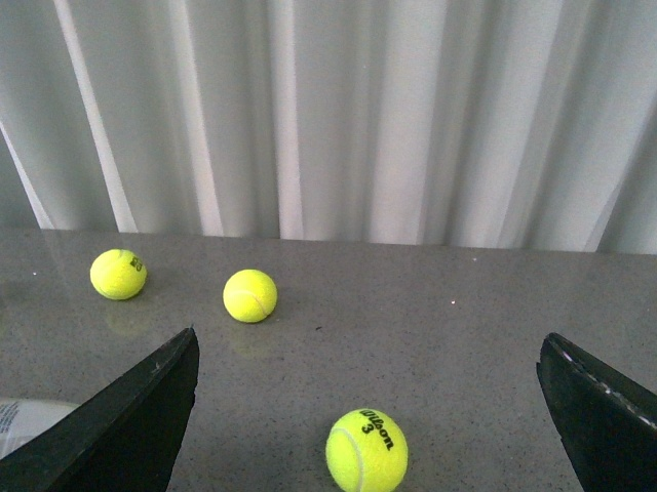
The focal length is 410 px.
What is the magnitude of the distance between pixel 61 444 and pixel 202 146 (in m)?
0.634

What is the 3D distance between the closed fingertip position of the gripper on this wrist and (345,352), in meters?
0.404

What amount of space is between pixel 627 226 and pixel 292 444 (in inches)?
27.28

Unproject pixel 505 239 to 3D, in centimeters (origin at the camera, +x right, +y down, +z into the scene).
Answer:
(31.4, -2.1, 72.7)

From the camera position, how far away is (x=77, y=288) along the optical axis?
23.28 inches

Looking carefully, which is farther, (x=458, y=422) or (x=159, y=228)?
(x=159, y=228)

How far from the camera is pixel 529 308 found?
578 mm

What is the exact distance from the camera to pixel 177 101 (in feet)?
2.056

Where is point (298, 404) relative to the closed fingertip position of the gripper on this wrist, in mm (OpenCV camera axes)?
(-40, 137, 324)

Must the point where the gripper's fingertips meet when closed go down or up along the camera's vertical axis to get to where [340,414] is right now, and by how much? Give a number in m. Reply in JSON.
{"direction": "down", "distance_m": 0.144}

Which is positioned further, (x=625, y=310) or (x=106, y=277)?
(x=625, y=310)

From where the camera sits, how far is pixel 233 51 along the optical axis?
588mm

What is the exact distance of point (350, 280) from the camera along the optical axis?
0.628 m

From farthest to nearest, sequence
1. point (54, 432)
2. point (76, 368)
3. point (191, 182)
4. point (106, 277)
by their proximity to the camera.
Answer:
point (191, 182) → point (106, 277) → point (76, 368) → point (54, 432)

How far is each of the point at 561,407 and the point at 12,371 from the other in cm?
55.3

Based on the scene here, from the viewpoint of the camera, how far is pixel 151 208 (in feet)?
2.376

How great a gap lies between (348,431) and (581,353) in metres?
0.276

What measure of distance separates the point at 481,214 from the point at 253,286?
424 millimetres

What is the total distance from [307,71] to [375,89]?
105mm

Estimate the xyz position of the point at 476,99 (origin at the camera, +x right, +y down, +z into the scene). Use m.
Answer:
(0.227, -0.233, 0.626)

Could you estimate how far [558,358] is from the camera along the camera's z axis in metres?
0.091

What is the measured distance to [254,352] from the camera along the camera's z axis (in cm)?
48.8

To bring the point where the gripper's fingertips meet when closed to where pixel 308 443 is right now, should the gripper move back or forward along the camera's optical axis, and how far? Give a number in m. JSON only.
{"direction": "forward", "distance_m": 0.285}

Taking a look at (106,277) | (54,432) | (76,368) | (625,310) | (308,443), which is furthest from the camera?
(625,310)

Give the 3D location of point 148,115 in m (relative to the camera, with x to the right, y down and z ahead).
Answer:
(-0.288, -0.217, 0.647)

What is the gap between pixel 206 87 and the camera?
0.595m
